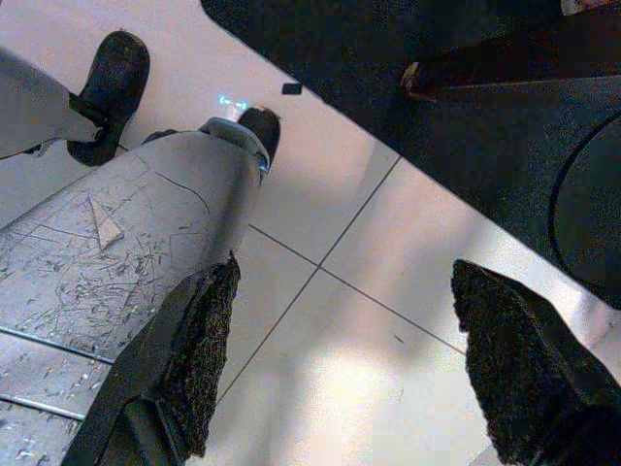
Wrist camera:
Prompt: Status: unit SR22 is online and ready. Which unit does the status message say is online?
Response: Unit SR22

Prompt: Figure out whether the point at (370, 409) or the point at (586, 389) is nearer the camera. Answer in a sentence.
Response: Of the point at (586, 389) and the point at (370, 409), the one in front from the camera's view is the point at (586, 389).

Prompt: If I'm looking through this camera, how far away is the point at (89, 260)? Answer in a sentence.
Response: The point at (89, 260) has a depth from the camera of 4.2 in.

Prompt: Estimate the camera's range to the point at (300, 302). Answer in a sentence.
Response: Along the camera's viewing axis, the point at (300, 302) is 27.9 in out.

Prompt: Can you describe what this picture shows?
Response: A view down at a shiny, pale tiled floor, with two dark gripper fingers at the bottom, a scuffed grey object and a dark shoe on the left, and a dark area with a cable on the right.

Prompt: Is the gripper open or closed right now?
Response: The gripper is open.

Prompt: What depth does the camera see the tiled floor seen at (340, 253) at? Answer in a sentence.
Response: The tiled floor seen at (340, 253) sits 27.0 in from the camera.

